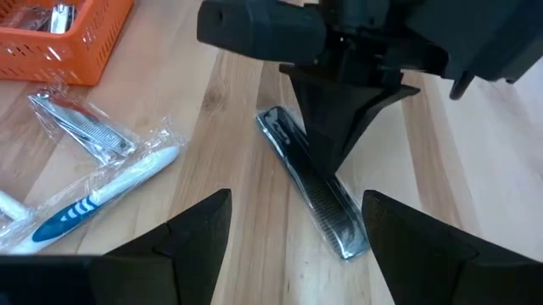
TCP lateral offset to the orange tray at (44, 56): left 16.3cm
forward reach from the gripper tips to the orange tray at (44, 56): 9.8cm
